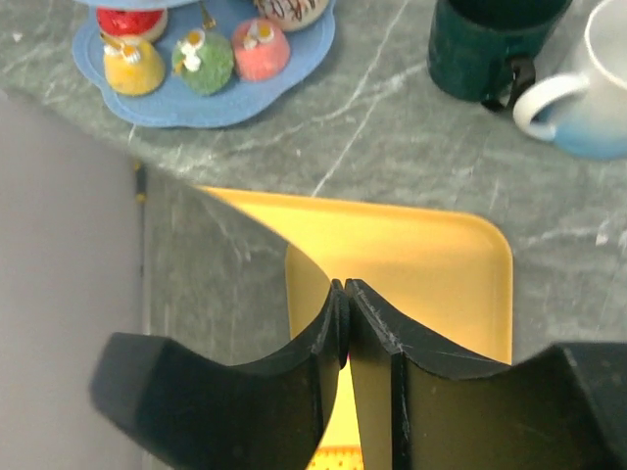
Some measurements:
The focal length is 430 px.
Compare the depth of point (554, 263) and point (263, 418). Which is farther?
point (554, 263)

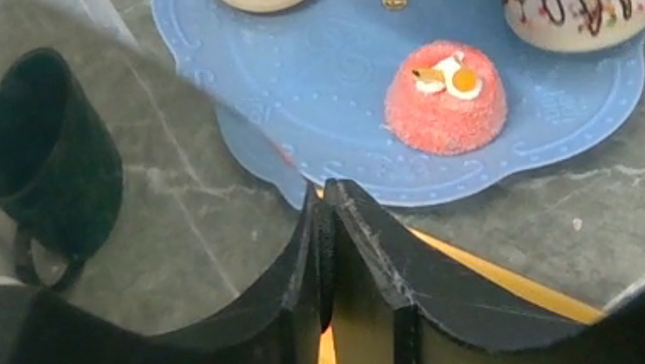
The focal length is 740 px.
Compare the depth of point (229, 65) and point (322, 266). Which is farther?
point (229, 65)

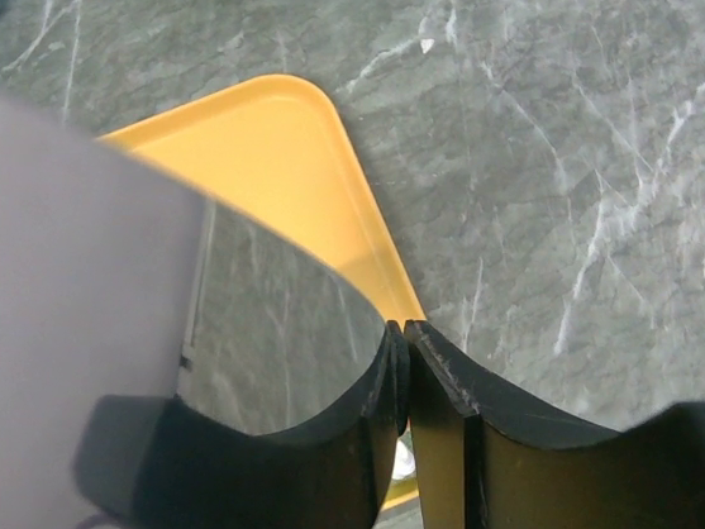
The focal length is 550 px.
Compare the depth of point (582, 394) and point (594, 24). Which is farther?
point (594, 24)

